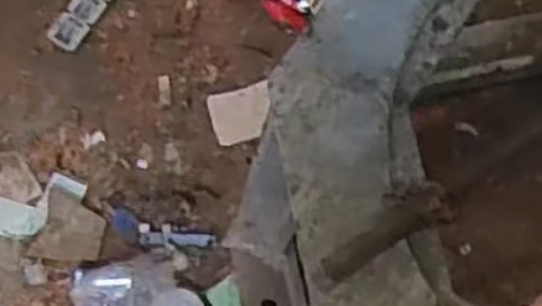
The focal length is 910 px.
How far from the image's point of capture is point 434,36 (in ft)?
1.668

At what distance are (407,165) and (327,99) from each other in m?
0.056

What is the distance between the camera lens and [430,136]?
2.869 feet

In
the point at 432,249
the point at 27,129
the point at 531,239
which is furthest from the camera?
the point at 27,129

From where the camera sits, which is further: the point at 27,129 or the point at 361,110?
the point at 27,129

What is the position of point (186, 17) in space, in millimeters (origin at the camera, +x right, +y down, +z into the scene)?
(-85, -136, 936)

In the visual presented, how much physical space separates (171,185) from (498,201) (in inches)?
11.87

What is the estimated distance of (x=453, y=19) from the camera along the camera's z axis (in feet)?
1.683

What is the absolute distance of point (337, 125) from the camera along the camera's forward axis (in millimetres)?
489

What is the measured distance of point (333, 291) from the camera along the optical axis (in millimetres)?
458

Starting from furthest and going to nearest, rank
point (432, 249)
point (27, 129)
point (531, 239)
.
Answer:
1. point (27, 129)
2. point (531, 239)
3. point (432, 249)

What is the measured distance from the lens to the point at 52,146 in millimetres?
885

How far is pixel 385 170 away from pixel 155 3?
518mm

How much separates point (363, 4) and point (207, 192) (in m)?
0.381

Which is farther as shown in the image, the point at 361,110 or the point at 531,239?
the point at 531,239

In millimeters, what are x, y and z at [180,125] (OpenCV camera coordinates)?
(-88, -26, 889)

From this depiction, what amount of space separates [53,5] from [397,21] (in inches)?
20.51

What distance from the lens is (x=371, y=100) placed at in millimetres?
493

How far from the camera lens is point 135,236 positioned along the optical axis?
2.769ft

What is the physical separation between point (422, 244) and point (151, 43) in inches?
20.62

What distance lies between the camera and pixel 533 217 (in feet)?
2.650

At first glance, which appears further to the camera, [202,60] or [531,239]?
[202,60]

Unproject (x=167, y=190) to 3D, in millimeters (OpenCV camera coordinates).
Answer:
(-97, 35, 860)
